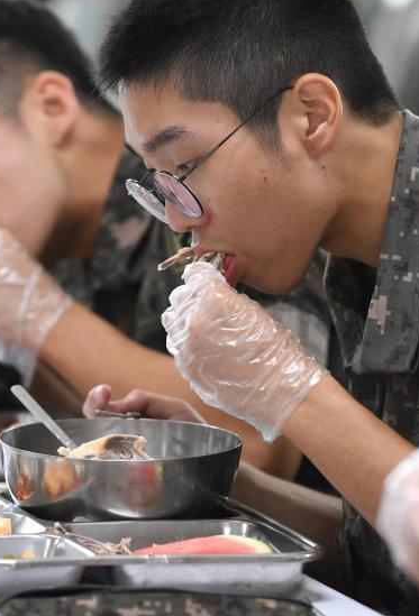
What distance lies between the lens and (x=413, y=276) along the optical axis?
14.6ft

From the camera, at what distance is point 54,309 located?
20.2 feet

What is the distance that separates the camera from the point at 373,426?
13.6 feet

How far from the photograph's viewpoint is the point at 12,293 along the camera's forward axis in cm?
617

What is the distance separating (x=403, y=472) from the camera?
297cm

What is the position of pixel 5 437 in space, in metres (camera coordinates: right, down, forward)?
(-0.30, 0.19, 4.60)

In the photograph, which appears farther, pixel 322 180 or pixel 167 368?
pixel 167 368

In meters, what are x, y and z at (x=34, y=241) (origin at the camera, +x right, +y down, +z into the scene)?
(-0.36, -0.14, 6.46)

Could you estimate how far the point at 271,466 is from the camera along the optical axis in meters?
5.72

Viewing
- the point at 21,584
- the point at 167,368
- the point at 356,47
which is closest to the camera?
the point at 21,584

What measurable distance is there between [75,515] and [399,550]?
1.39 metres

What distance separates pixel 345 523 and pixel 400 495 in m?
2.00

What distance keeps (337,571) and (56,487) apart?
2.89ft

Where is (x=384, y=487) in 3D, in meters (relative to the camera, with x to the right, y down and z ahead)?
(0.23, 0.23, 4.07)

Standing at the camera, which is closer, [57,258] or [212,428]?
[212,428]

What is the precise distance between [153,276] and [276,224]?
1.96 meters

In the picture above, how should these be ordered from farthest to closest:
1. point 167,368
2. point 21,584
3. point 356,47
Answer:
point 167,368, point 356,47, point 21,584

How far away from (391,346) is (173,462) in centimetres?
43

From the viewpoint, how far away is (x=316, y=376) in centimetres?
419

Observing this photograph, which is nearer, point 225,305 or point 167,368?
point 225,305

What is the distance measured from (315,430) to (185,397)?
1.68 m

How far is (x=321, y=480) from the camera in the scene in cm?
600

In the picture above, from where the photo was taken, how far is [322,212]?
444 cm
